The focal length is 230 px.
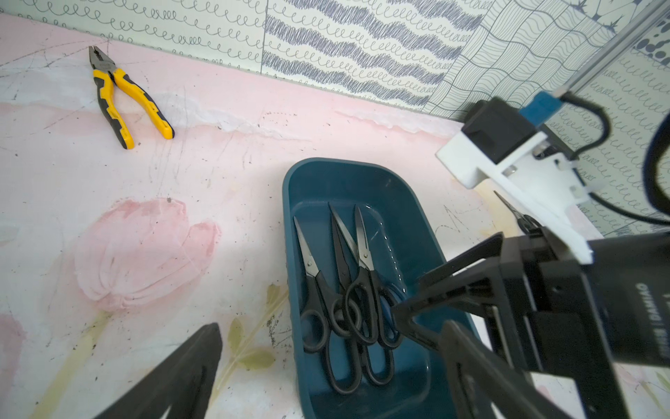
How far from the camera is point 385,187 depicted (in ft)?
1.022

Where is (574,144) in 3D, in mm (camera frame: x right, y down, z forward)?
(683, -158, 657)

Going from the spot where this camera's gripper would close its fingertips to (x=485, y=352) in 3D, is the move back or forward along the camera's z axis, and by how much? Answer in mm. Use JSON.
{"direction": "back", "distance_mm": 20}

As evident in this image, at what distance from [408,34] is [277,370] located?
56.9 cm

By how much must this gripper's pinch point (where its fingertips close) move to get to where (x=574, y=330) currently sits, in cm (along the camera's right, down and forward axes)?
(10.8, 0.2, 0.8)

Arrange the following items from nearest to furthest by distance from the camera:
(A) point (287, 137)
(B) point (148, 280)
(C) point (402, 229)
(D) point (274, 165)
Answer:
(B) point (148, 280) → (C) point (402, 229) → (D) point (274, 165) → (A) point (287, 137)

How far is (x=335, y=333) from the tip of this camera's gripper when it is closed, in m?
0.152

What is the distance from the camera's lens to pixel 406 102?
589 mm

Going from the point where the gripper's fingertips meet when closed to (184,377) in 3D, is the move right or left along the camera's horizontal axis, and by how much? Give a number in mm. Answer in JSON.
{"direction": "left", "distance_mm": 46}

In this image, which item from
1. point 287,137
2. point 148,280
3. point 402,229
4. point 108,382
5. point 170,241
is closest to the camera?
point 108,382

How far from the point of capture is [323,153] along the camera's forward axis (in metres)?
0.375

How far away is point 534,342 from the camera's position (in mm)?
110

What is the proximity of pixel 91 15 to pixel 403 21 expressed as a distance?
515mm

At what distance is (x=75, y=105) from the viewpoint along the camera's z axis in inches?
10.98

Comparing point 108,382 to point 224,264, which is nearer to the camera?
point 108,382

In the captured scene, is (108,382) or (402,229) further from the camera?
(402,229)

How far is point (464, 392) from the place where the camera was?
0.083 metres

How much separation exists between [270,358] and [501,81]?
0.772 metres

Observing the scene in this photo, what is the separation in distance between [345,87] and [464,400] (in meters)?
0.543

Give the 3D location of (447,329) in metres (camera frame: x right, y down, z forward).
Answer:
(0.047, 0.047, 0.095)

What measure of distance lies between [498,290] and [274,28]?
1.604 ft

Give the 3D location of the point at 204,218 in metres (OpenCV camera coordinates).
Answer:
(-0.137, 0.014, 0.254)

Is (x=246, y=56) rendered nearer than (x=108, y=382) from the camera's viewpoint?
No

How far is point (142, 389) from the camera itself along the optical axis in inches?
2.48

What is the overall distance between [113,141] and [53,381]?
0.220 metres

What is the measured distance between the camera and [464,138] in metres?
0.140

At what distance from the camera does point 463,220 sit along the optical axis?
396mm
